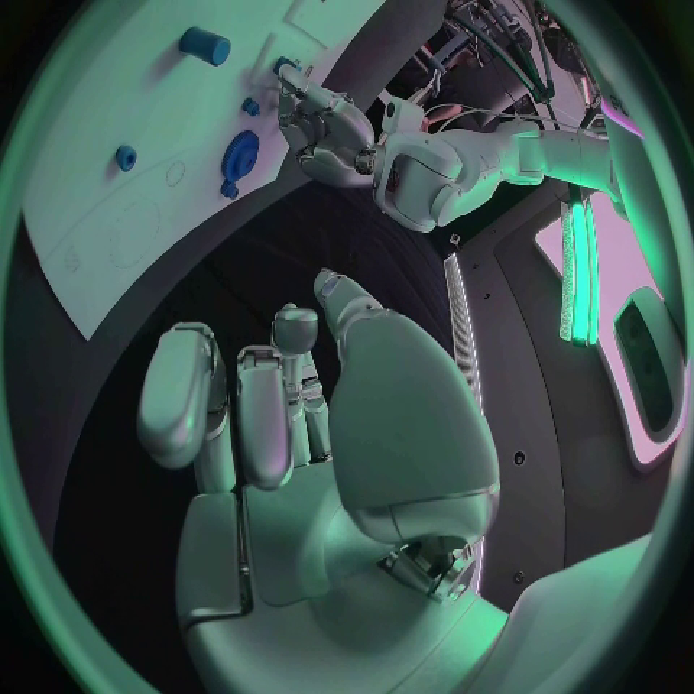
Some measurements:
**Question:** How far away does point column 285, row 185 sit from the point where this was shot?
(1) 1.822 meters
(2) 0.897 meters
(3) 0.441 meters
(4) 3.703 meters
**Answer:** (3)

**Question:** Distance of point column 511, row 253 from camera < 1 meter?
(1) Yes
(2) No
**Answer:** (2)

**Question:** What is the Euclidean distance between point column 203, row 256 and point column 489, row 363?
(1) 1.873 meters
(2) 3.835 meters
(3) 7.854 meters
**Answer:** (1)

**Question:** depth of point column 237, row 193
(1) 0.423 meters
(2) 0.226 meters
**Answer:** (2)

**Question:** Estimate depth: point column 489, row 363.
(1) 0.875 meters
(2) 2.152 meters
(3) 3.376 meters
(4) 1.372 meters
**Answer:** (4)

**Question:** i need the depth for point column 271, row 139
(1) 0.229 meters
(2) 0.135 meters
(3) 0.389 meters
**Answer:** (1)

